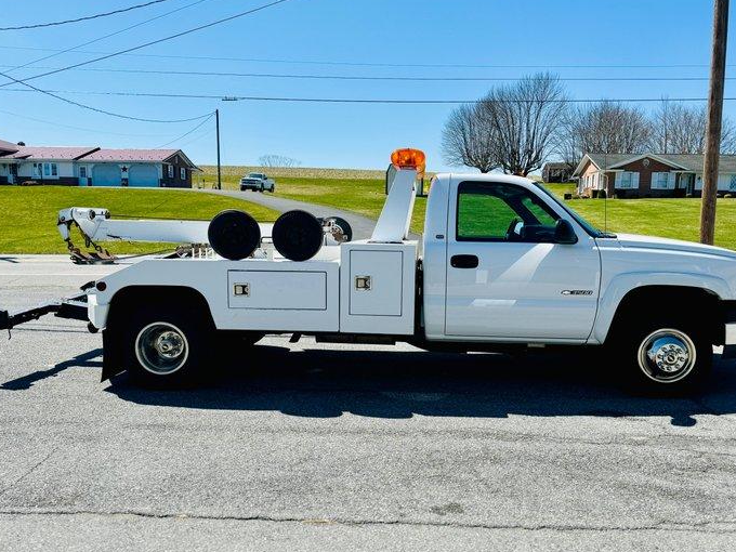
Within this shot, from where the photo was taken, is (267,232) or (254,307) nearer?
(254,307)

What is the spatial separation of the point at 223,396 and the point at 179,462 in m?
1.58

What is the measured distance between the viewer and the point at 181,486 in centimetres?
431

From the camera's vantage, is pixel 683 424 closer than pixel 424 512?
No

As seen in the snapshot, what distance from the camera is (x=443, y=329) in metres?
6.14

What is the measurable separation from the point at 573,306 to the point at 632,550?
9.06 feet

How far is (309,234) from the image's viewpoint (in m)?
6.16

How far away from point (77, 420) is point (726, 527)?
184 inches

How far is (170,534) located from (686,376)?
15.1ft

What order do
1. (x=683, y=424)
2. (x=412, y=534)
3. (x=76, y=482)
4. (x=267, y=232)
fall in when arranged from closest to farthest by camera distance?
1. (x=412, y=534)
2. (x=76, y=482)
3. (x=683, y=424)
4. (x=267, y=232)

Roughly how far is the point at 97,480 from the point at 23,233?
27.8 m

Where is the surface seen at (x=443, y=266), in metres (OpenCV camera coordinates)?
(0.65, -0.08, 6.05)

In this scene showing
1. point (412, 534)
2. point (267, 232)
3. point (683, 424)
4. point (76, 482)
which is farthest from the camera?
point (267, 232)

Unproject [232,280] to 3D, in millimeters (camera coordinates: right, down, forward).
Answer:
(-1199, 44, 6200)

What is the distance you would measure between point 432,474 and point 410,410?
1.36 meters

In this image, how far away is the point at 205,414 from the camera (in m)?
5.78

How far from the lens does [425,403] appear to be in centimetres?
607

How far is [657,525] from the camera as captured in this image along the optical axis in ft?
12.5

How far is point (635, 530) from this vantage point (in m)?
3.75

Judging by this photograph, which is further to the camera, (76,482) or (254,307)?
(254,307)

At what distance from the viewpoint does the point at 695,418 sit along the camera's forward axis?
5696 millimetres

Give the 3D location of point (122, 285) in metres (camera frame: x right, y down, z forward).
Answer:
(-2.18, 0.08, 6.27)

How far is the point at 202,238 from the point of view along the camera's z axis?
7242mm
